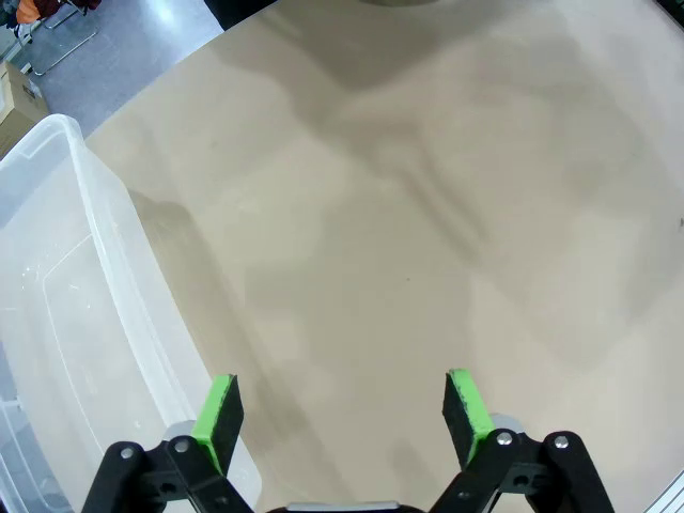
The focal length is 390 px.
please estimate depth for the spot at pixel (467,347)
I need it in cm. 24.8 centimeters
What is the Euclidean distance between the spot at pixel (542,76) and the spot at pixel (415,44) in cm? 11.5 centimeters
ok so the spot at pixel (387,362) and the spot at pixel (415,44), which one is further away from the camera in this shot The spot at pixel (415,44)
Which of the two, the spot at pixel (111,94) or the spot at pixel (207,206), is further from the camera? The spot at pixel (111,94)
At what distance from the camera does the spot at pixel (542,76) appear in cm? 27.7 centimeters
What's the z-distance of the spot at pixel (296,293) from the camera in cm? 26.7 centimeters
Could you tell me how far apart the spot at pixel (296,293) and the spot at pixel (387,362) really are in cm? 7.9 centimeters
How much distance lies between the spot at pixel (467,347) and the spot at pixel (207,206), point to point in cm? 21.9 centimeters
